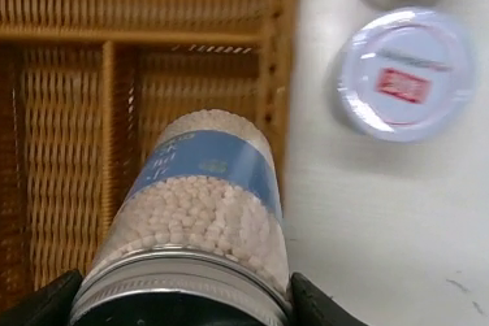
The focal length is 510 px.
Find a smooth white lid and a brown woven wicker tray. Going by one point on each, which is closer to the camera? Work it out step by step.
Smooth white lid: at (407, 72), depth: about 23.1 cm
Brown woven wicker tray: at (12, 52), depth: about 33.6 cm
Depths: 23.1 < 33.6
Closer: smooth white lid
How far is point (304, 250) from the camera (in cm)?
35.5
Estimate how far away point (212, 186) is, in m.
0.15
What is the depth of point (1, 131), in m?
0.34
